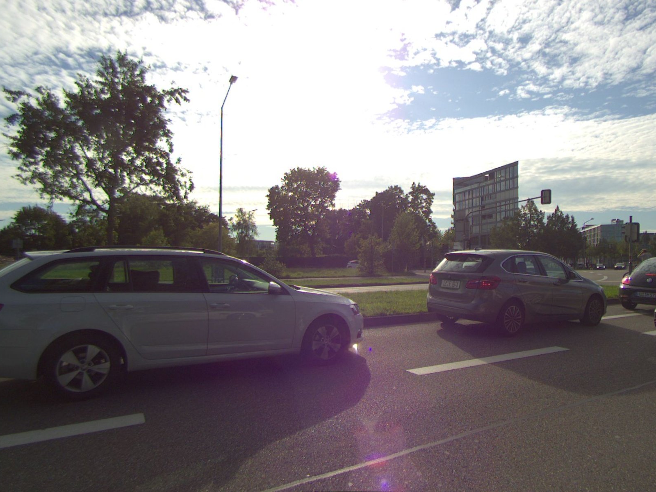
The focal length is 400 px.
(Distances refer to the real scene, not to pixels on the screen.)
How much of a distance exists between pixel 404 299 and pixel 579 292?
12.6ft

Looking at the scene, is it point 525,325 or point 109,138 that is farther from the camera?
point 109,138

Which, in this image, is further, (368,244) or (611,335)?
(368,244)

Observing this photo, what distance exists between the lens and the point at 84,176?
20.2m

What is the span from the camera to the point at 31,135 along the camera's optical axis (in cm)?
1892

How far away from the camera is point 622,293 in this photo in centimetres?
1064

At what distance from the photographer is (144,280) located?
16.7 ft

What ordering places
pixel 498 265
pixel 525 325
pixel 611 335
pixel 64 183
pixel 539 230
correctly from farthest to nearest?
pixel 539 230, pixel 64 183, pixel 498 265, pixel 525 325, pixel 611 335

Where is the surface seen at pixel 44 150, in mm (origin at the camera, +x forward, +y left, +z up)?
(17821, 11918, 3855)

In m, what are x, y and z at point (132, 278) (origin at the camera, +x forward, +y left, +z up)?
(4.84, 2.26, -0.36)

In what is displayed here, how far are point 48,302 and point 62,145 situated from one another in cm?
1950

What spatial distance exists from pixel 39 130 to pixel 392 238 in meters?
29.5

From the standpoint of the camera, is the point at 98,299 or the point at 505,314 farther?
the point at 505,314

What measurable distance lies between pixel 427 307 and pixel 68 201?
2087cm

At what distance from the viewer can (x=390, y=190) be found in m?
77.2

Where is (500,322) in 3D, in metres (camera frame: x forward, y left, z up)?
(7.04, -3.09, -1.32)

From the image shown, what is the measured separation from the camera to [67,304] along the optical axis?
406cm

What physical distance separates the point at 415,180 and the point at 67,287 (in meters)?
75.4

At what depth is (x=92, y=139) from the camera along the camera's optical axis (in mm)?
19823

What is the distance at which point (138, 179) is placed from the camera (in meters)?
20.7

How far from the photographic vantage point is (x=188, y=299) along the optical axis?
4529mm

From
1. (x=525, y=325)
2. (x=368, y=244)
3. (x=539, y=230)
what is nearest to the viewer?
(x=525, y=325)

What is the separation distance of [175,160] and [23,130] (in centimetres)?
698
